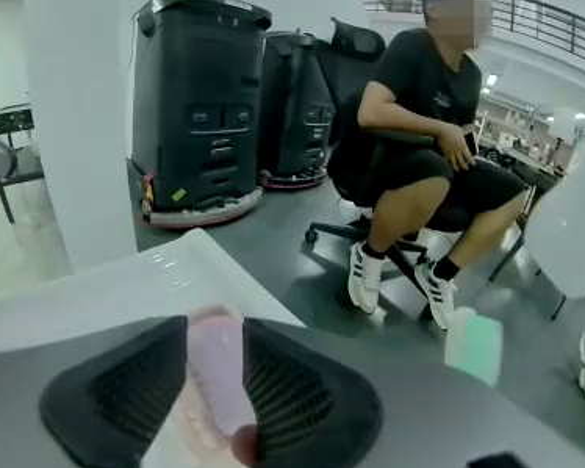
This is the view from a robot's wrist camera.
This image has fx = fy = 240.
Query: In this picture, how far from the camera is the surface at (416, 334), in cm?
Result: about 89.7 cm
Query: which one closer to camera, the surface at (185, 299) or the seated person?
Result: the surface at (185, 299)
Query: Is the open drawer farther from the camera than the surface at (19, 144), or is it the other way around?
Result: I can't spot any open drawer.
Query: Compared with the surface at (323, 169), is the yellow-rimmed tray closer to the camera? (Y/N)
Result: This photo doesn't show any yellow-rimmed tray.
